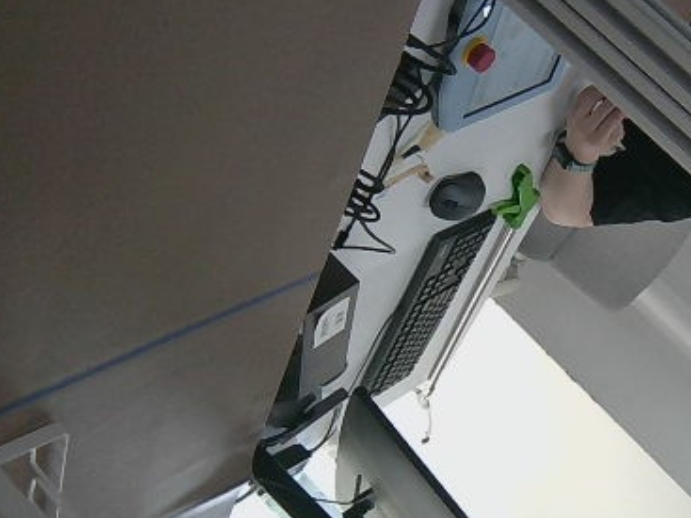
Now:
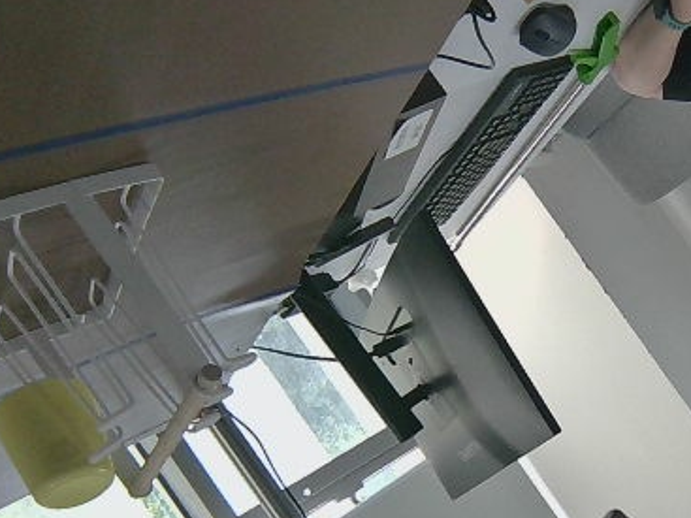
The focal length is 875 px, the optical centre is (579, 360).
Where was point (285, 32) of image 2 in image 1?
[156, 290]
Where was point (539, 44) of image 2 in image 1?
[449, 212]
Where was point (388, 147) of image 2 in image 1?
[314, 338]
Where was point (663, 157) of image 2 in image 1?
[623, 265]
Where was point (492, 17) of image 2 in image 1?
[376, 217]
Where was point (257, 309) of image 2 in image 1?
[216, 504]
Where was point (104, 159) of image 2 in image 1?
[7, 431]
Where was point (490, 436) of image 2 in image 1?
out of view
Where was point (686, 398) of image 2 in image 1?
[689, 493]
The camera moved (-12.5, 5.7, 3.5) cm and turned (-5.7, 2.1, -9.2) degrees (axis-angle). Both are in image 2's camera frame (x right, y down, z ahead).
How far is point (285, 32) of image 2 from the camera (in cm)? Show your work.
Match in image 1: (156, 290)
Lens distortion: small
Corrected for the turn = (156, 290) rotated by (5.7, -2.1, 9.2) degrees = (133, 127)
Parallax in x = 133 - 285 = -152 px
Pixels from centre = 133 - 579 = -446 px
Depth = (focal length · move right - pixels from centre · move ahead) / parallax = (875 · (-12.5) - (-446) · 3.5) / (-152) = (-10937.5 - (-1561)) / (-152) = -9376.5 / (-152) = 61.7 cm
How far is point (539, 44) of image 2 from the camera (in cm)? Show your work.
Match in image 1: (449, 212)
Lens distortion: small
Corrected for the turn = (449, 212) rotated by (5.7, -2.1, 9.2) degrees = (446, 98)
Parallax in x = 446 - 539 = -93 px
Pixels from centre = 446 - 579 = -133 px
Depth = (focal length · move right - pixels from centre · move ahead) / parallax = (875 · (-12.5) - (-133) · 3.5) / (-93) = (-10937.5 - (-465.5)) / (-93) = -10472 / (-93) = 112.6 cm
